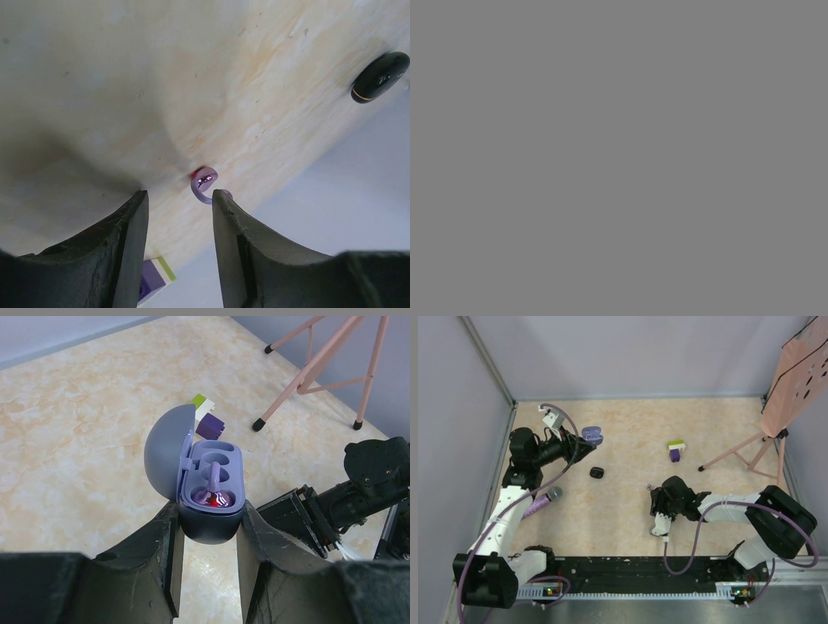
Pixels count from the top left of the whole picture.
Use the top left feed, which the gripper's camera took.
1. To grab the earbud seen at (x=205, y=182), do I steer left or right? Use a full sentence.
Aligning the TCP with the earbud seen at (x=205, y=182) requires a shift to the right.
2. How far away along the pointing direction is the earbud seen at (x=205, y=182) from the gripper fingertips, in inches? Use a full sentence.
Measured along the approach axis, the fingertips are short of the earbud seen at (x=205, y=182) by 0.8in.
